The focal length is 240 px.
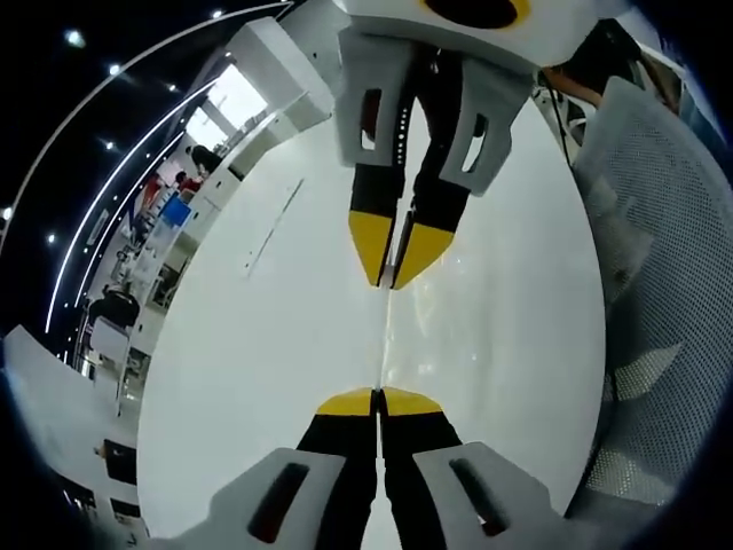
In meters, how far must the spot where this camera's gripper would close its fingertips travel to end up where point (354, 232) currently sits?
0.074

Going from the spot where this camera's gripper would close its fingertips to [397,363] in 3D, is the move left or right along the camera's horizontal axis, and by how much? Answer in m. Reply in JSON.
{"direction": "right", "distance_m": 0.029}

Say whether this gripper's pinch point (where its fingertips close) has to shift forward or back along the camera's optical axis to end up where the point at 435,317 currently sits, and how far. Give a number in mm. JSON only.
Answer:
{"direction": "forward", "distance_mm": 117}

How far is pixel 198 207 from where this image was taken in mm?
1849

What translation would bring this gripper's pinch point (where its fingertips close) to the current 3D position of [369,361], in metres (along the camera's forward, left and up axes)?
(0.126, 0.001, -0.042)

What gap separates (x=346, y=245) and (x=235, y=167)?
9.607ft

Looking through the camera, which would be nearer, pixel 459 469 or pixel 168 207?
pixel 459 469

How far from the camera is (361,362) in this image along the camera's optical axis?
0.254 meters

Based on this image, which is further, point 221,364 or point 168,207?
point 168,207

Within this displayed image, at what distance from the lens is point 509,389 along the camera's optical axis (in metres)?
0.171

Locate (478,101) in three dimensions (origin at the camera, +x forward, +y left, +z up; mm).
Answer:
(78, -46, 76)

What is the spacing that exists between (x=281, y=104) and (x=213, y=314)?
4719 mm

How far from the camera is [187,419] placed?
353 mm

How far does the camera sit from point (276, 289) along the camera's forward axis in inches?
15.61

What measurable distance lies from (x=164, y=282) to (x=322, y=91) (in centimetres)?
440.8

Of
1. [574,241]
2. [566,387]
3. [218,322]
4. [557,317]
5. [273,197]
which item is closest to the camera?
[566,387]

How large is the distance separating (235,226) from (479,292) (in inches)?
29.45

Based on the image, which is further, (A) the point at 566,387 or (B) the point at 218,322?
(B) the point at 218,322

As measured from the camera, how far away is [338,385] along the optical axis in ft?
0.826

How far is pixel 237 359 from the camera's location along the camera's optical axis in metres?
0.359

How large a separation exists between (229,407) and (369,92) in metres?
0.445

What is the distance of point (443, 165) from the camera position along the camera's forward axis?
0.102 metres

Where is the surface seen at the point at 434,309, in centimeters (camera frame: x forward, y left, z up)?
(24.6, -6.5, -3.5)

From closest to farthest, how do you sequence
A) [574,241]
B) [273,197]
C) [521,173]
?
[574,241] < [521,173] < [273,197]

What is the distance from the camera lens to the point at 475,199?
0.291 metres

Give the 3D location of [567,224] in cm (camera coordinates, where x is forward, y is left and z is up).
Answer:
(20.9, -22.7, 6.0)

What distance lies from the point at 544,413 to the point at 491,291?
5.22 inches
